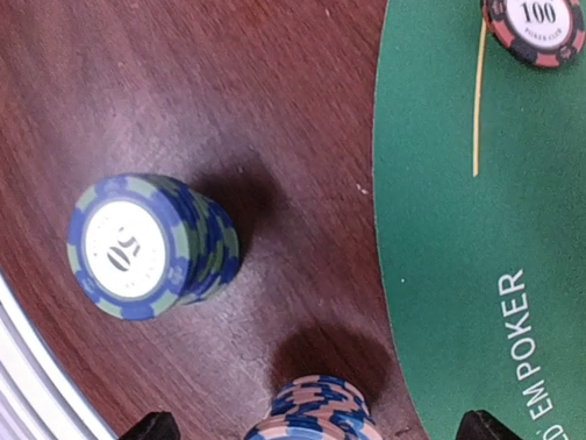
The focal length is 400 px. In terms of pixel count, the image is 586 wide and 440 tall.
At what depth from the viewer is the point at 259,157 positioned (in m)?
0.136

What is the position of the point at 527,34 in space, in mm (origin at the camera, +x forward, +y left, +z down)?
(107, -79, -64)

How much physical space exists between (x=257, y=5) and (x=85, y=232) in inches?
3.84

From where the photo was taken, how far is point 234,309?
0.144 m

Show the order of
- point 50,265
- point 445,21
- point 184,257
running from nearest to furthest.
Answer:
point 184,257
point 445,21
point 50,265

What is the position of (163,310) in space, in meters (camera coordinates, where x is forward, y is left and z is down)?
(0.099, 0.035, 0.024)

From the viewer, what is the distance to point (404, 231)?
0.131m

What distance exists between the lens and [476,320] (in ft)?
0.430

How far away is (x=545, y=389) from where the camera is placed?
0.427ft

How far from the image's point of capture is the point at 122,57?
5.44 inches

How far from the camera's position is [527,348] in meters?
0.130

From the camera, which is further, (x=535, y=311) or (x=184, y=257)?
(x=535, y=311)

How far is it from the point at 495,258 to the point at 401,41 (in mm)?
84

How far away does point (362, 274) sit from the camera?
0.137 meters

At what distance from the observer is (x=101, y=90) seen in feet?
0.461

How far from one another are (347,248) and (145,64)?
0.103 meters

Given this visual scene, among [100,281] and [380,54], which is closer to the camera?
[100,281]

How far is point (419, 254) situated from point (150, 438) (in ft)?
0.333

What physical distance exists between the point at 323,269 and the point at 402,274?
0.091 feet

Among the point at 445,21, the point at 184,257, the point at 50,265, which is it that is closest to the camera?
the point at 184,257

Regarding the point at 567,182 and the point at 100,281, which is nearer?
the point at 100,281

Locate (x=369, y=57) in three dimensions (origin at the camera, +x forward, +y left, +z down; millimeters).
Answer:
(127, -26, -56)

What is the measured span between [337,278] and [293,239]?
0.021 metres
